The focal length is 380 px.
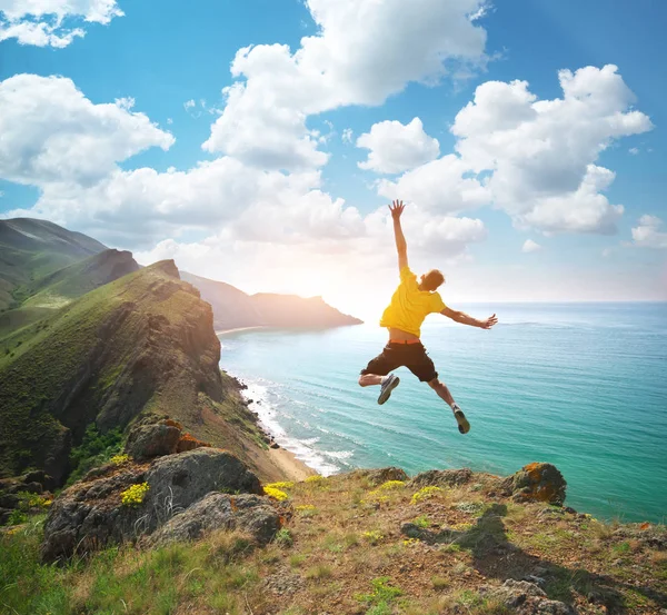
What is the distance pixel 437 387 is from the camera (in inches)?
306

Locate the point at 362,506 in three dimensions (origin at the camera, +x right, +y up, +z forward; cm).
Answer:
(71, -482, 920)

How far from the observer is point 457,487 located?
10.2 meters

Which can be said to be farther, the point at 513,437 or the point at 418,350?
the point at 513,437

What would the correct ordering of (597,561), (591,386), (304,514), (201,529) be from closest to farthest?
1. (597,561)
2. (201,529)
3. (304,514)
4. (591,386)

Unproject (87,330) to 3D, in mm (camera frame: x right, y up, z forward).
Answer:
(-38644, -3664, 59625)

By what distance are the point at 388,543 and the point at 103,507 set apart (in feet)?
19.3

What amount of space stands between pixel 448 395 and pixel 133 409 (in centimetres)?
4989

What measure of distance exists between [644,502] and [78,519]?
48.5 m

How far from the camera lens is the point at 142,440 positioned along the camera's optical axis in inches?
392

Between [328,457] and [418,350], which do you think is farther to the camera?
[328,457]

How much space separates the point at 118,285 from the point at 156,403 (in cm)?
4352

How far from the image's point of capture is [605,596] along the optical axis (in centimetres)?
490

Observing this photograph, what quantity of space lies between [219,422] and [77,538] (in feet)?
144

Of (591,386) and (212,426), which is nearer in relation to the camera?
(212,426)

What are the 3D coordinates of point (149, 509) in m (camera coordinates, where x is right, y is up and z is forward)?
(-3.92, -4.31, 8.10)

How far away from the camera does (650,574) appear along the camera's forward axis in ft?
17.7

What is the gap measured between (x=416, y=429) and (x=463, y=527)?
5375 cm

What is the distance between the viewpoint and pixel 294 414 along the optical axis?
2763 inches

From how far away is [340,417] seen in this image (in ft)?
217

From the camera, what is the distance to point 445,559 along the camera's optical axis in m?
5.96

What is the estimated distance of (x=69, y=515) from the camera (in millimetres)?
7664

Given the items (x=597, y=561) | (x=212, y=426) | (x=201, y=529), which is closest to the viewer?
(x=597, y=561)
